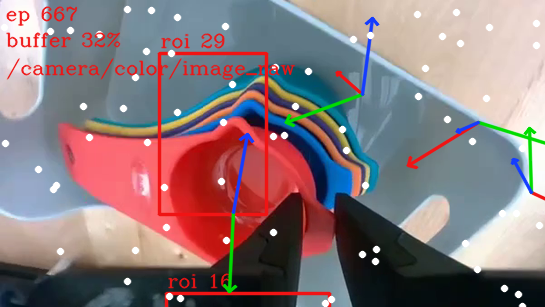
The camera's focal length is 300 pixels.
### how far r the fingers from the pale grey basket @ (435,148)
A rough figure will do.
0.10 metres

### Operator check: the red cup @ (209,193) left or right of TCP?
left

